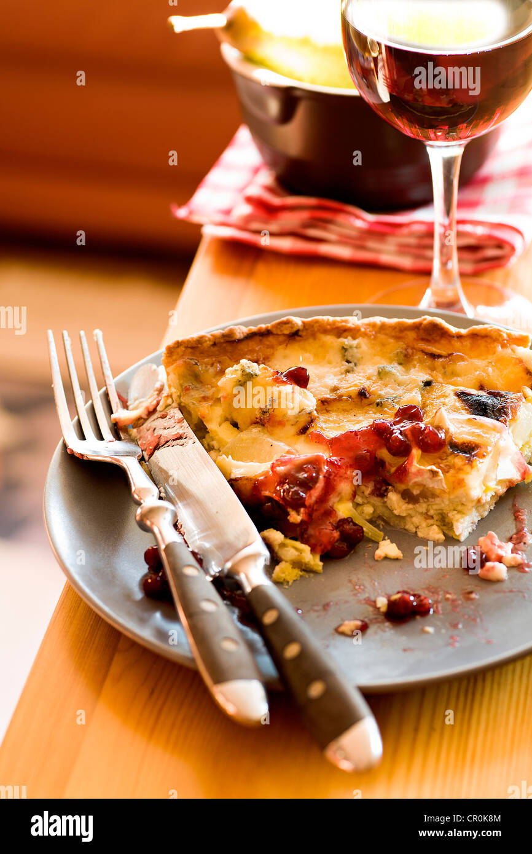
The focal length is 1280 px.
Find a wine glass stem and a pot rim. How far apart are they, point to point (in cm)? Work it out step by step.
Wine glass stem: pixel (445, 231), depth ≈ 67.7 cm
Pot rim: pixel (274, 76), depth ≈ 70.2 cm
Gap across the image ≈ 12.7 cm
Depth gap = 70.2 − 67.7 = 2.5 cm
Distance = √(gap across the image² + depth gap²) = √(12.7² + 2.5²) = 12.9 cm
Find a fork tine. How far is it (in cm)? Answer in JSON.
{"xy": [61, 394], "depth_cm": 61.5}
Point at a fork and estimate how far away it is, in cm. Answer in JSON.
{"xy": [171, 545], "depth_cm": 51.2}
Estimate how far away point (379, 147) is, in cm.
70.2
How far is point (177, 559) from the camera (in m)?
0.51
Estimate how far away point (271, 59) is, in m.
0.72
